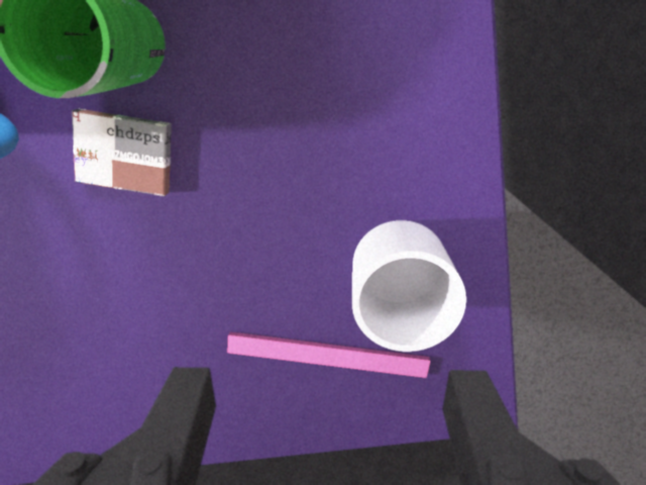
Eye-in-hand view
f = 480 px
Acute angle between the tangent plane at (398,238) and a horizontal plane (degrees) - 89°
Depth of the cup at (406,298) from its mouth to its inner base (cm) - 4.5 cm
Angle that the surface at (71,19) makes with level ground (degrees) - 87°
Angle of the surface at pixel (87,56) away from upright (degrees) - 4°
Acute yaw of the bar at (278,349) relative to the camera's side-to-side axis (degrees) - 6°
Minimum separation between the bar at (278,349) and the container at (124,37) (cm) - 15.4 cm
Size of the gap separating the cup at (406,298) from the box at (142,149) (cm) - 11.1 cm
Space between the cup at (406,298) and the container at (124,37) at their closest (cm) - 13.9 cm
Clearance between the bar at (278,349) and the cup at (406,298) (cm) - 3.3 cm
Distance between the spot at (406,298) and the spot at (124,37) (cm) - 19.7 cm
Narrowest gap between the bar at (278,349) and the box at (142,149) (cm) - 9.5 cm
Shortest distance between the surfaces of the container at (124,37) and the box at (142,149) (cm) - 1.7 cm
